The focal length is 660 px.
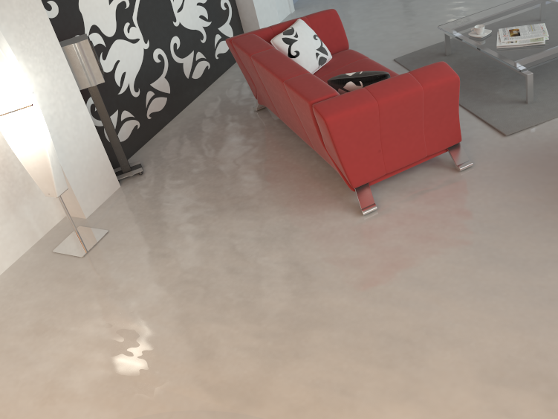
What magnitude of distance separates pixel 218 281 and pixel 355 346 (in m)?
0.99

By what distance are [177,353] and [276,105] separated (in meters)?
2.05

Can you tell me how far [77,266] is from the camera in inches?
169

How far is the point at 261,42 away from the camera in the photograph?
188 inches

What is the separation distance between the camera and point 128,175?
16.5 feet

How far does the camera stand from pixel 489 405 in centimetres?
279

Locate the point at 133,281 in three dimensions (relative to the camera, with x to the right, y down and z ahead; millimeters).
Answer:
(-878, 433, 4028)

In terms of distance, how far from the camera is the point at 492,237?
3614 millimetres

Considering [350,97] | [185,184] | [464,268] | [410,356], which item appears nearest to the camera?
[410,356]

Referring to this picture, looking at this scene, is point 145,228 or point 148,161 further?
point 148,161

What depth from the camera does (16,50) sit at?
13.4 ft

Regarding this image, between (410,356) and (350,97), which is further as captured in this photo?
(350,97)

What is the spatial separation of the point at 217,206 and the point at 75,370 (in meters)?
1.45

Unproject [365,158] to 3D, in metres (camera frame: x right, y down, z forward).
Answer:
(0.53, -0.31, 3.98)

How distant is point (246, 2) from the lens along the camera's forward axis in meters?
6.37

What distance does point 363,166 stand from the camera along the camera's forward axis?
400cm

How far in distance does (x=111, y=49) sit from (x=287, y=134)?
150 centimetres

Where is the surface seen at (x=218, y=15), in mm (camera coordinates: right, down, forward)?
(-578, -1839, 6191)

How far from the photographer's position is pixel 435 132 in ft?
13.4

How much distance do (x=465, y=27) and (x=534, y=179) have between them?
1.85 meters

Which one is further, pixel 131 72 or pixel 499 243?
pixel 131 72

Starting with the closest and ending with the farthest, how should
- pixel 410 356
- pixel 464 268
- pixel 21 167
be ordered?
pixel 410 356 < pixel 464 268 < pixel 21 167

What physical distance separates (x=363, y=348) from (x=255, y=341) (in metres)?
0.56
